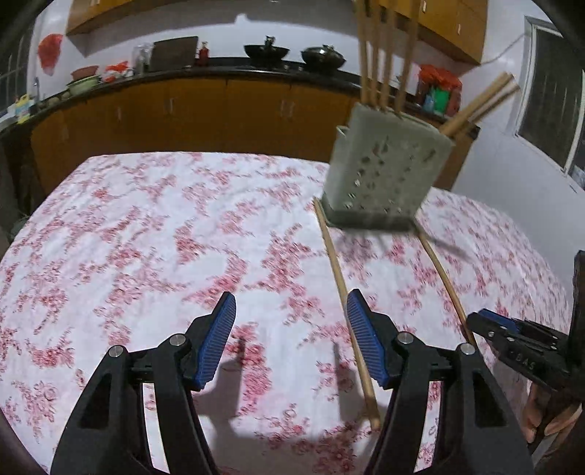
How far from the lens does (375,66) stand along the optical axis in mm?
137

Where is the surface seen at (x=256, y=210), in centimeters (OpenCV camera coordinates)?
(-4.2, -3.3, 26.8)

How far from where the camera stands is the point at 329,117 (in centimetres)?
127.1

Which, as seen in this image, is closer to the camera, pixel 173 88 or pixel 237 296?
pixel 237 296

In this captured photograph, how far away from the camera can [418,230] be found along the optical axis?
300 millimetres

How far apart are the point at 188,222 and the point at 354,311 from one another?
200mm

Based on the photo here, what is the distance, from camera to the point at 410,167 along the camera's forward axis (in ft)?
0.72

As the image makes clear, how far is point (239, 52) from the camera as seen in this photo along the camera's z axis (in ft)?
4.33

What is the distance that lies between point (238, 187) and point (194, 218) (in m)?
0.08

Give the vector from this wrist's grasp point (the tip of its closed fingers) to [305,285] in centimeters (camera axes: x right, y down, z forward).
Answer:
(1.3, 0.8, 6.8)

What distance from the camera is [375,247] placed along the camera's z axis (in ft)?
0.83

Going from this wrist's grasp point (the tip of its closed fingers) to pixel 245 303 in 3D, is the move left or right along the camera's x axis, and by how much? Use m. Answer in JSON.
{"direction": "left", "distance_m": 0.037}

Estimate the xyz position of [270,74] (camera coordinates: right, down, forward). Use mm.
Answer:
(-124, -950, 1062)

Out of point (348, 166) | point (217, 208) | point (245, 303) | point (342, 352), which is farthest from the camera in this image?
point (217, 208)

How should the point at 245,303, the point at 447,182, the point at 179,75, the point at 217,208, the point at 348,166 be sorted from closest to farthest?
the point at 245,303 → the point at 348,166 → the point at 217,208 → the point at 179,75 → the point at 447,182

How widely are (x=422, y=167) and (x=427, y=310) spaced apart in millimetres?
159

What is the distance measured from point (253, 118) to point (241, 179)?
114.7cm

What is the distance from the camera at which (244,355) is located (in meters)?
0.14

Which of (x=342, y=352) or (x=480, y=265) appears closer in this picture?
(x=342, y=352)

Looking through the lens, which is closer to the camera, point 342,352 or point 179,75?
point 342,352

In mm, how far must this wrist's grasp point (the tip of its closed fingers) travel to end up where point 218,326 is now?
53

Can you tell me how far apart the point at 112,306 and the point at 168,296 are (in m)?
0.06

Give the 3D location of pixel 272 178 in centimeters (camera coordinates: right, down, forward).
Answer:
(-2.9, -8.9, 33.2)

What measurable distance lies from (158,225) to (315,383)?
21.8 cm

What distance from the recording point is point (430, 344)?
16.5cm

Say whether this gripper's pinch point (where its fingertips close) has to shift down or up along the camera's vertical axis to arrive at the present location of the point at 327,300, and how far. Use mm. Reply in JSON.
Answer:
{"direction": "down", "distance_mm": 20}

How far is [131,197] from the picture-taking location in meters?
0.25
